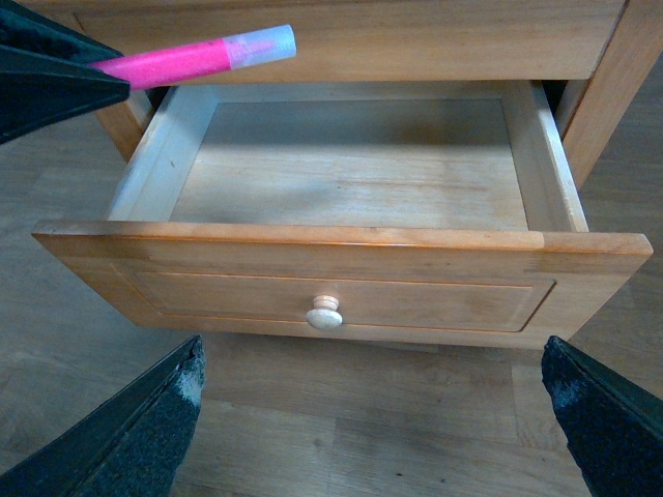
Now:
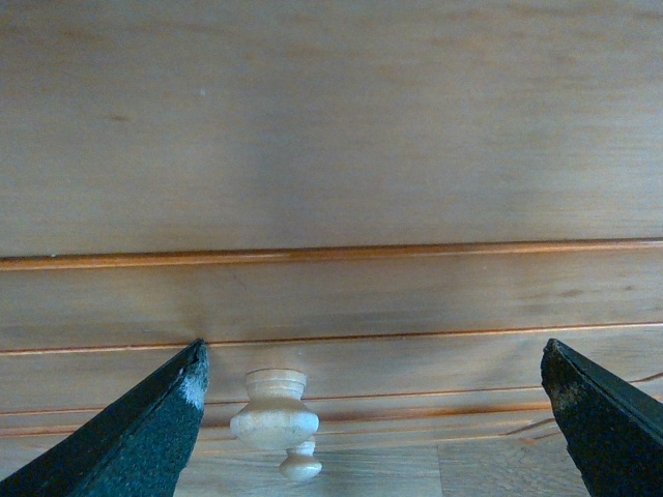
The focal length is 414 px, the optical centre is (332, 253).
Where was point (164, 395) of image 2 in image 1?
on the gripper
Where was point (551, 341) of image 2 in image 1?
on the gripper
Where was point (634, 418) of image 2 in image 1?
on the gripper
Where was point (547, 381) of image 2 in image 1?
on the gripper
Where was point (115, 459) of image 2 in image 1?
on the gripper
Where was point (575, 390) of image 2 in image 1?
on the gripper
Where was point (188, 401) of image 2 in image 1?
on the gripper
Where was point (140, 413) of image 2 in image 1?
on the gripper
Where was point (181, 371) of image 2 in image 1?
on the gripper
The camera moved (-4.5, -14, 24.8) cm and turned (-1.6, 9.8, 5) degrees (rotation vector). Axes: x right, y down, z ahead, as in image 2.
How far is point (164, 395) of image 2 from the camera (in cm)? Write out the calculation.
In image 1: it moves with the camera, so can't triangulate
Depth ≈ 7.6 cm
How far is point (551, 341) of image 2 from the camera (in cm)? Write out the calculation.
In image 1: it moves with the camera, so can't triangulate
Depth ≈ 9.4 cm
